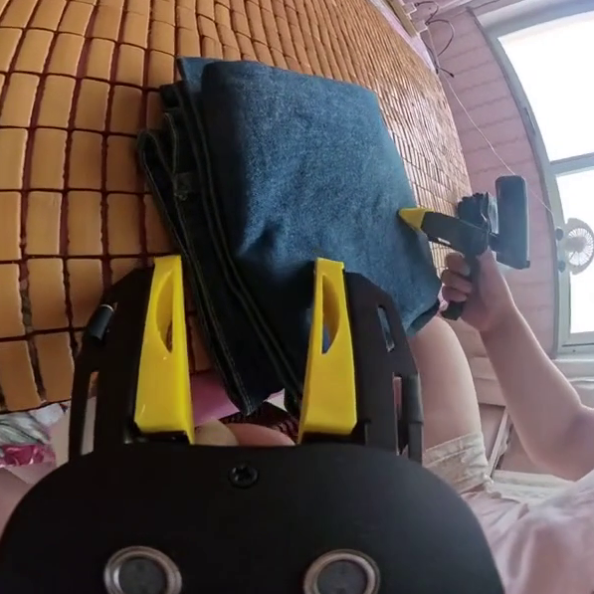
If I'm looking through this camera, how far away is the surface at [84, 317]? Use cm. ~12.7 cm
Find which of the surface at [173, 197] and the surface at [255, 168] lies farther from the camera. The surface at [173, 197]
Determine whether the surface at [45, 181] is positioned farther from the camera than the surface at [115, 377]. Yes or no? Yes
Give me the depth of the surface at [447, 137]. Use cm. ~82.4 cm
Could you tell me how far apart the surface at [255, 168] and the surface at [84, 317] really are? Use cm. ~12.4 cm
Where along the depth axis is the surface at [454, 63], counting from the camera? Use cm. ~130.5 cm
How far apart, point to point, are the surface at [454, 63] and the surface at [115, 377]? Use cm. ~229.0 cm
